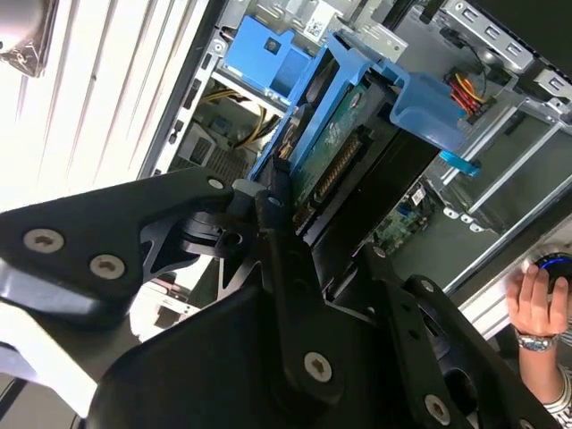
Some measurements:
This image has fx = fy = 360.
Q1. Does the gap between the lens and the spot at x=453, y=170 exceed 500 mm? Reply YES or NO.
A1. NO.

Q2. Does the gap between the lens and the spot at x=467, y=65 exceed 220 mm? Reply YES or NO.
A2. YES.

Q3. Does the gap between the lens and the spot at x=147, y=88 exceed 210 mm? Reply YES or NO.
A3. YES.

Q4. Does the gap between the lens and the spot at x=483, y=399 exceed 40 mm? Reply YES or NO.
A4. YES.

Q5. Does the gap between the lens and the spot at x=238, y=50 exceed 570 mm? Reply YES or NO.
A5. NO.

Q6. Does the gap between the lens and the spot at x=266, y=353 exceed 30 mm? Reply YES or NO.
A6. YES.

